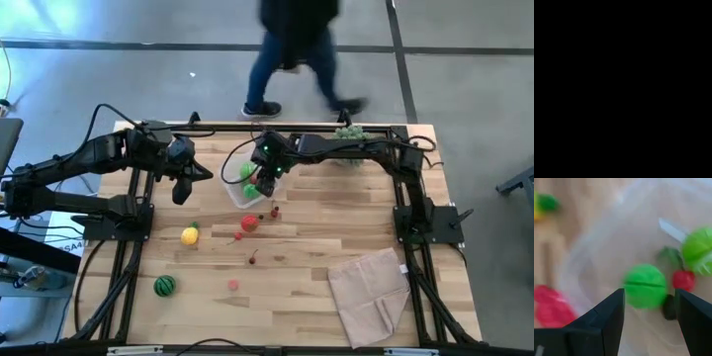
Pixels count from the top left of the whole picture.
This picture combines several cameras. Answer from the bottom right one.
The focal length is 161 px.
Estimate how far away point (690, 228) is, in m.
0.208
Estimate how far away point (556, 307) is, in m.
0.177
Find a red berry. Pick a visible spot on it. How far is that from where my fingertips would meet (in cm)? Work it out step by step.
Where the fingertips would meet: at (651, 294), depth ≈ 10.9 cm
Red berry: at (683, 280), depth ≈ 17.2 cm
Forward = object depth - fingertip depth = 17.2 - 10.9 = 6.3 cm
Right of the fingertips ≈ 4.0 cm
Down from the fingertips ≈ -0.5 cm
Total distance = √(forward² + right² + down²) = √(6.3² + 4.0² + (-0.5)²) = 7.5 cm
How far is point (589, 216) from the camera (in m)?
0.254
